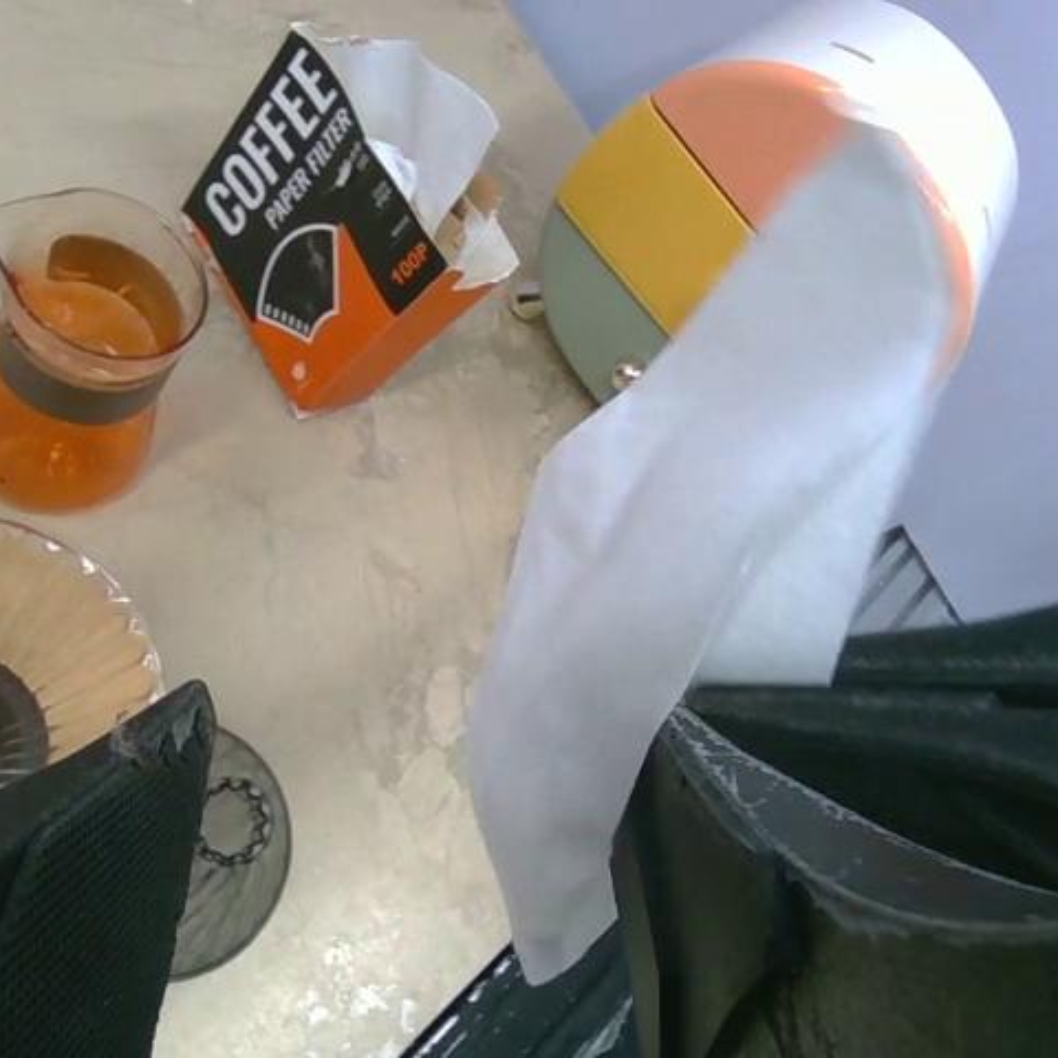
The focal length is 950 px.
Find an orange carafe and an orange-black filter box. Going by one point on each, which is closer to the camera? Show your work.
Orange carafe: at (69, 358), depth ≈ 33.2 cm
Orange-black filter box: at (342, 199), depth ≈ 44.6 cm
Comparison: 33.2 < 44.6
Closer: orange carafe
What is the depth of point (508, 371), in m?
0.612
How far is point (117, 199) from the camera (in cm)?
35.0
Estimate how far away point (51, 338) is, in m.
0.323
